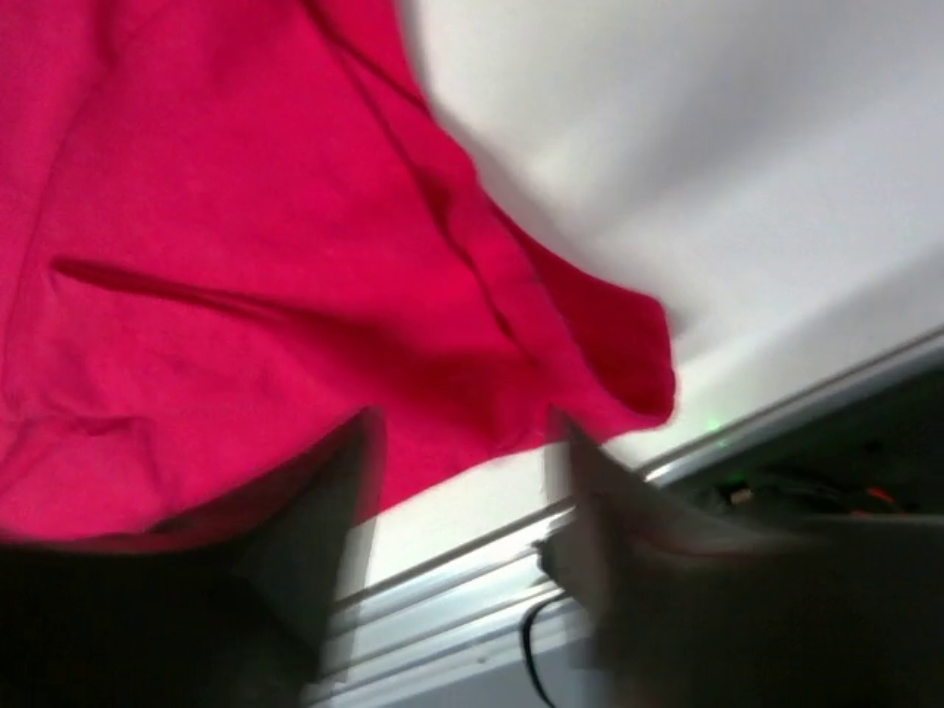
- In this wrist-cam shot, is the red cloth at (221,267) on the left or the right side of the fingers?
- Left, no doubt.
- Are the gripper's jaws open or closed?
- Open, with a gap between them.
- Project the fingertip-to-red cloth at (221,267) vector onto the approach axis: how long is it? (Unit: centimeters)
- 7.1 cm more.
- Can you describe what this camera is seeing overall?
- A wrinkled, pinkish-red cloth lies on a white surface and fills much of the left side of the view. Two dark, blurry gripper fingers reach in from the bottom. Along the lower right are silvery metal rails at the surface's edge, with a black cable and a dark area beyond them.
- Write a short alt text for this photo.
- A robot gripper's view of a crumpled red cloth on a white surface edged with metal rails.
